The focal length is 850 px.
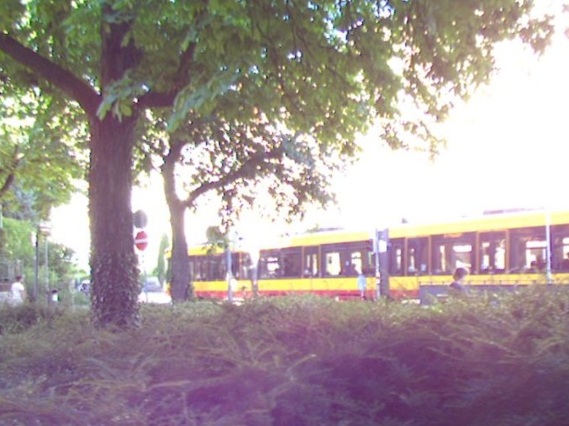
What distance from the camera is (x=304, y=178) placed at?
22981mm

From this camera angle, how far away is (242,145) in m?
19.3

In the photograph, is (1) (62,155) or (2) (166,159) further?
(2) (166,159)

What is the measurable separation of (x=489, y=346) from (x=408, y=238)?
1158 inches

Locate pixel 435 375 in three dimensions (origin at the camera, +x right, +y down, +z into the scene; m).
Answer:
(0.94, 0.98, 5.16)

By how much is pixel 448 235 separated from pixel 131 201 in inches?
819

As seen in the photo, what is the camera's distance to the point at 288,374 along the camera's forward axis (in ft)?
14.2

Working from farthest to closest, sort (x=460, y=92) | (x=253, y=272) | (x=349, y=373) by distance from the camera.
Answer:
(x=253, y=272) > (x=460, y=92) > (x=349, y=373)

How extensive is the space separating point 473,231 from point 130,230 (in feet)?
66.0

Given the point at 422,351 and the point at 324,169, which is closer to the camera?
the point at 422,351

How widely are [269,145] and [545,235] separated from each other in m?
10.2

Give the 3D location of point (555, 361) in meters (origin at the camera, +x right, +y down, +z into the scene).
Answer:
(1.36, 0.72, 4.12)

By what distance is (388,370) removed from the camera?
17.5ft

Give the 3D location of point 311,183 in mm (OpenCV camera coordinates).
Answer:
(796, -783, 23788)

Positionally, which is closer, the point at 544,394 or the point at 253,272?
the point at 544,394

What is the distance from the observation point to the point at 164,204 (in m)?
25.3

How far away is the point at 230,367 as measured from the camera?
182 inches

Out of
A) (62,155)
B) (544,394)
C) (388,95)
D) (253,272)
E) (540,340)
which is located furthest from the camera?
(253,272)

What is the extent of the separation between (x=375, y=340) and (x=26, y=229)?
45811 millimetres

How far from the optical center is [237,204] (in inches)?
874

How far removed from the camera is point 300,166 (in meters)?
19.8

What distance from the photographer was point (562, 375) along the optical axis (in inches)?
174

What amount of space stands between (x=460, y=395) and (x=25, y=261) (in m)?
41.1
